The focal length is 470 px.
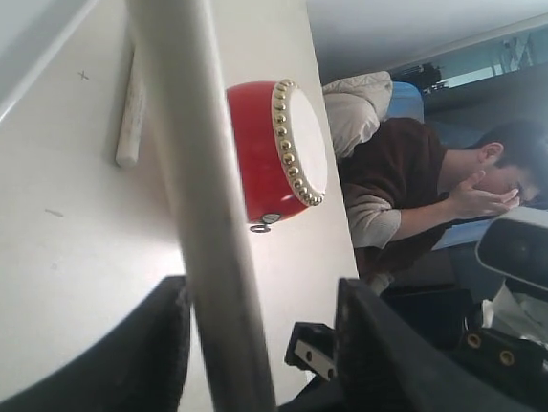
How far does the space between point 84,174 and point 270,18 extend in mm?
550

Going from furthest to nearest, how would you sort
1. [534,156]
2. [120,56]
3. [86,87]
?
[534,156] > [120,56] > [86,87]

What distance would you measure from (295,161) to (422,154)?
882mm

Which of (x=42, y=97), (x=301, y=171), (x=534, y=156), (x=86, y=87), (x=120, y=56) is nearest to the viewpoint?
(x=42, y=97)

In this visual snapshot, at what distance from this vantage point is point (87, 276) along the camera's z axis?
298 millimetres

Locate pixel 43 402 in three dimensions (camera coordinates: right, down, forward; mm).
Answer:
(-31, 26, 65)

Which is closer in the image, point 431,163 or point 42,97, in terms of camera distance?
point 42,97

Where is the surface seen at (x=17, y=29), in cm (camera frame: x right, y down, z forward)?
(-15.5, -10.7, 28.0)

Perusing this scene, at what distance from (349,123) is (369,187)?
166 millimetres

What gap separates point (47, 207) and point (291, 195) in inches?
8.23

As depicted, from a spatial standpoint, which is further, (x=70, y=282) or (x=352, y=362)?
(x=70, y=282)

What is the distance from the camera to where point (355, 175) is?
118.6 cm

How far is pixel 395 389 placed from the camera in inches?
3.11

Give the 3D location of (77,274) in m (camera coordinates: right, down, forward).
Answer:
(-0.120, 0.042, 0.291)

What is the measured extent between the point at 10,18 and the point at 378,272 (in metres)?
1.289

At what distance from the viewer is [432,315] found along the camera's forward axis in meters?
3.491

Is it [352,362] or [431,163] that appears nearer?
[352,362]

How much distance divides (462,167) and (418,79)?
78.2 centimetres

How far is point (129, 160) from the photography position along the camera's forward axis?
34.7 cm

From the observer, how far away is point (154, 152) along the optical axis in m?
0.390

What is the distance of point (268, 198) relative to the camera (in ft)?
1.382

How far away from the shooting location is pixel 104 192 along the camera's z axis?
325 millimetres

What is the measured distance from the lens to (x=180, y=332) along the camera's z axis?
108mm
